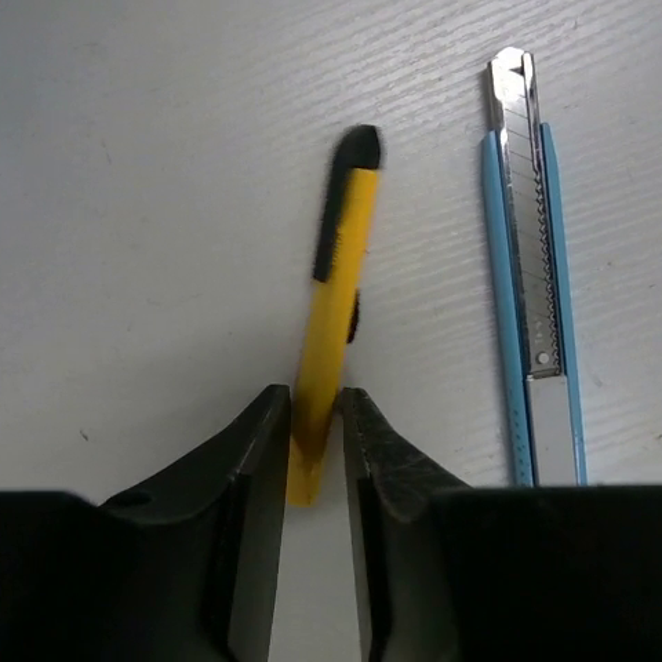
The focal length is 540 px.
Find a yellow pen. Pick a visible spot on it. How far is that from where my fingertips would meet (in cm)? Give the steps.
Where the fingertips would meet: at (315, 397), depth ≈ 14.9 cm
Yellow pen: at (342, 276), depth ≈ 14.1 cm
Ahead = object depth - fingertip depth = 14.1 - 14.9 = -0.8 cm
Right of the fingertips ≈ 0.8 cm
Down from the fingertips ≈ -3.2 cm
Straight-line distance = √(ahead² + right² + down²) = √((-0.8)² + 0.8² + (-3.2)²) = 3.4 cm
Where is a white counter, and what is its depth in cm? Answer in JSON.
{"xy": [99, 276], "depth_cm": 14.8}
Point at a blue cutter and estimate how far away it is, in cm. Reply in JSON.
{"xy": [535, 317], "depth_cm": 13.9}
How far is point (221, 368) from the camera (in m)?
0.151
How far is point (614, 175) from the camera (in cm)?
13.8
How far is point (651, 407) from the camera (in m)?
0.149
